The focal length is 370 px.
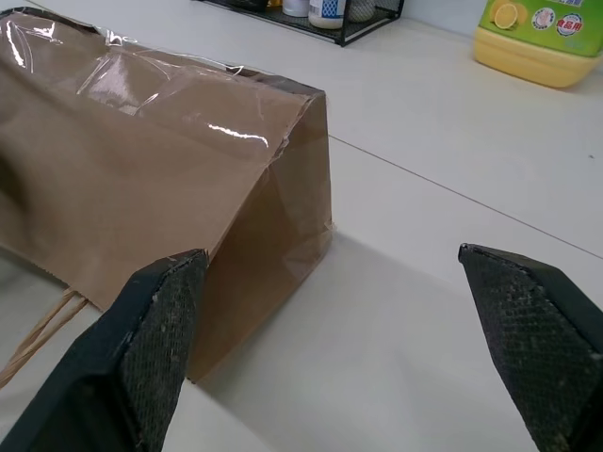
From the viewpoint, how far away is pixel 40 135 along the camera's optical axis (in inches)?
6.28

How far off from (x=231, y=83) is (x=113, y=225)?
0.236 ft

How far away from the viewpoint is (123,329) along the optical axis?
62 mm

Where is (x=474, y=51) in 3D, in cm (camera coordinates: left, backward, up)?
(-23.1, -47.8, 22.8)

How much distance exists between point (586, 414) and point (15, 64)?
235 mm

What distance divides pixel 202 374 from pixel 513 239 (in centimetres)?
21.5

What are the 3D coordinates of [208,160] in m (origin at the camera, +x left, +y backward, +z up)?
(0.031, -0.131, 0.023)

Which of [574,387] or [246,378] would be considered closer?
[574,387]

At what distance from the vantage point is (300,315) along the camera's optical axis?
0.195 meters

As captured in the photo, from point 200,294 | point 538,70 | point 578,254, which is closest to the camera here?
point 200,294

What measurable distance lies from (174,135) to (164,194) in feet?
0.076

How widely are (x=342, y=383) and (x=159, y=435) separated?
0.114 metres

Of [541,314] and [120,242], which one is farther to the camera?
[120,242]

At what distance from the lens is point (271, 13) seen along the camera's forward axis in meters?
0.555

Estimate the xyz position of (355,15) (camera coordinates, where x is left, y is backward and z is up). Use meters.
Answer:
(-0.087, -0.539, 0.309)

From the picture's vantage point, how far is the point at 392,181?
286mm

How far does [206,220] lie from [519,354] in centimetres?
9.3

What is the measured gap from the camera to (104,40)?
0.165 metres

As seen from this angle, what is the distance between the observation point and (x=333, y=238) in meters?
0.237

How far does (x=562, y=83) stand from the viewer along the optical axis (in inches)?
16.95

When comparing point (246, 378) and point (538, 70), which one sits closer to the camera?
point (246, 378)

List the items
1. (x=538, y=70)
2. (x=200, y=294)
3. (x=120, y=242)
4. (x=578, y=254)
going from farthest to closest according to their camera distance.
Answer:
(x=538, y=70) → (x=578, y=254) → (x=120, y=242) → (x=200, y=294)

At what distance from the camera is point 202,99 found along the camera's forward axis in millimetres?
140
